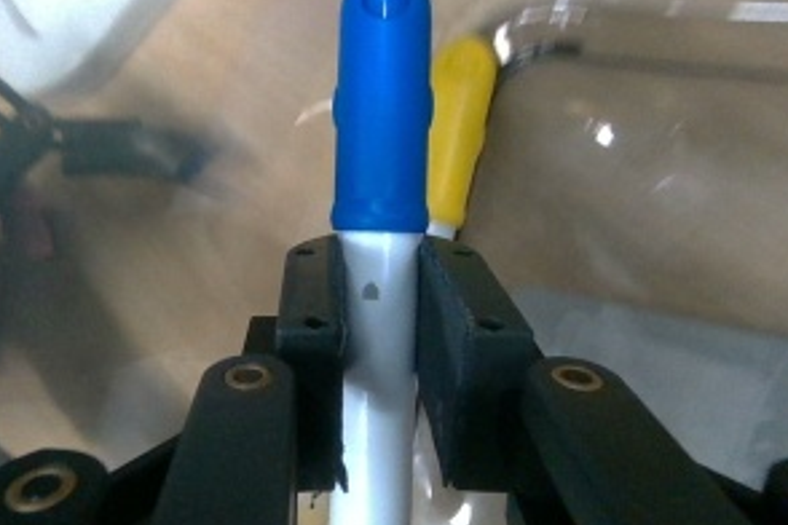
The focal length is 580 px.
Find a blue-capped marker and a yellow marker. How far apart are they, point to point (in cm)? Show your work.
Blue-capped marker: pixel (381, 97), depth ~ 10.3 cm
Yellow marker: pixel (465, 68), depth ~ 14.2 cm
Offset across the image ~ 3.1 cm
Depth offset = 14.2 - 10.3 = 3.9 cm
Total distance = sqrt(offset across the image**2 + depth offset**2) = sqrt(3.1**2 + 3.9**2) = 5.0 cm
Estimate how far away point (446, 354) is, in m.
0.084
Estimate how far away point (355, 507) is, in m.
0.095
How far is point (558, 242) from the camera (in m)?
0.150
